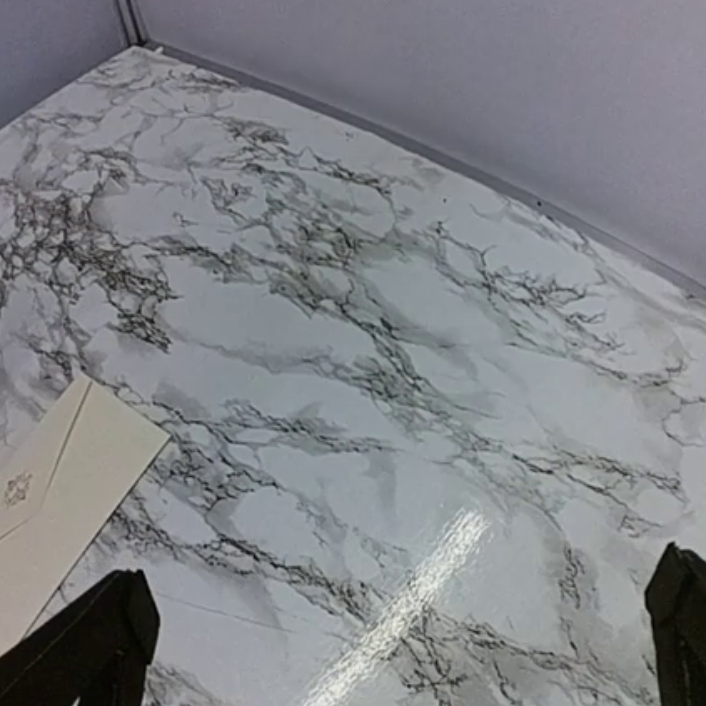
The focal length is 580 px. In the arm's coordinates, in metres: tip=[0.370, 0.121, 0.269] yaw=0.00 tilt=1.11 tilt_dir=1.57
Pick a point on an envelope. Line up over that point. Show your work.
Envelope: at (52, 498)
Spot straight below the gripper: (391, 673)
Gap right in the picture ≈ -0.250 m
Gap up in the picture ≈ 0.104 m
Picture right, in the arm's axes = (cos(yaw), sin(yaw)) = (cos(0.00), sin(0.00)) = (1.000, 0.000)
Picture up, in the arm's axes = (-sin(yaw), cos(yaw)) = (0.000, 1.000)
Move = gap right * picture right + gap up * picture up = -0.250 * (1.000, 0.000) + 0.104 * (0.000, 1.000) = (-0.250, 0.104) m
Goal = tip + move = (0.370, 0.121) + (-0.250, 0.104) = (0.120, 0.225) m
Length of the move = sqrt((-0.250)^2 + 0.104^2) = 0.271 m
Lined up before moving (within 0.02 m)? 0.271 >= 0.02, so no
